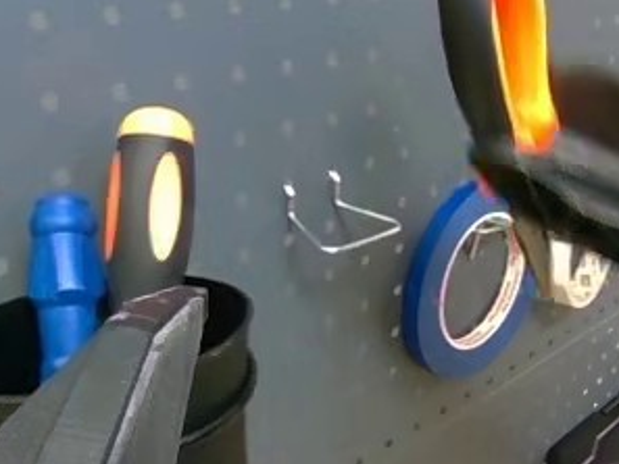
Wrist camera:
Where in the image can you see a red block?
No red block in view, so I can't say.
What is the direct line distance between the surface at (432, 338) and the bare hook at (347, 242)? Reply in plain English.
roughly 81 millimetres
